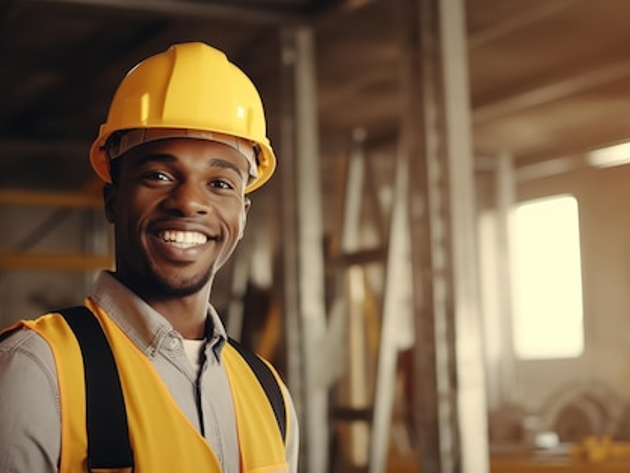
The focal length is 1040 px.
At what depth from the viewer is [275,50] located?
8.34 metres

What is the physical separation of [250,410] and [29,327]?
0.54m

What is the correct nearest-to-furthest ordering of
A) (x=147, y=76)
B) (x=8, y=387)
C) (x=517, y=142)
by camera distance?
(x=8, y=387), (x=147, y=76), (x=517, y=142)

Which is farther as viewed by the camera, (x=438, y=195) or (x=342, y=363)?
(x=342, y=363)

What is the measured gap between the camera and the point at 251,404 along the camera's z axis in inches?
91.3

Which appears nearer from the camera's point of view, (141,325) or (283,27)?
(141,325)

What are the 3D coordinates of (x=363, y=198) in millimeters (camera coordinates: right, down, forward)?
(787, -614, 16832)

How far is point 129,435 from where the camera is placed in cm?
196

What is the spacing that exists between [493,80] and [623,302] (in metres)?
6.39

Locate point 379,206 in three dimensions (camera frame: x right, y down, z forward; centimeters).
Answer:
(53, -24, 837)

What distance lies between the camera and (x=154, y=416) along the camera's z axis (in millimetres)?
2010

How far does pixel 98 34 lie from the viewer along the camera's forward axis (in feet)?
29.0

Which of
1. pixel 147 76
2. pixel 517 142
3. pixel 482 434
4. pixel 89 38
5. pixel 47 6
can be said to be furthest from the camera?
pixel 517 142

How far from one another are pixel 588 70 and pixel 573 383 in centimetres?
608

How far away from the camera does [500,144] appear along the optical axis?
47.8ft

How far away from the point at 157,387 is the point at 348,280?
6436mm

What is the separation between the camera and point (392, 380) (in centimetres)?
776

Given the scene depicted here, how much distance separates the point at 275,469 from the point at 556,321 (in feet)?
49.3

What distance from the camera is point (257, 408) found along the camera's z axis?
2323mm

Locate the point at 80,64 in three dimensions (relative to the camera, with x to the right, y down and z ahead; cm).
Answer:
(-221, -163, 983)

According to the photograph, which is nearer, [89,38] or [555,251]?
[89,38]

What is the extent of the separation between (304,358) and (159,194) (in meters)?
5.55

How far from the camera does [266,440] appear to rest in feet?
7.46
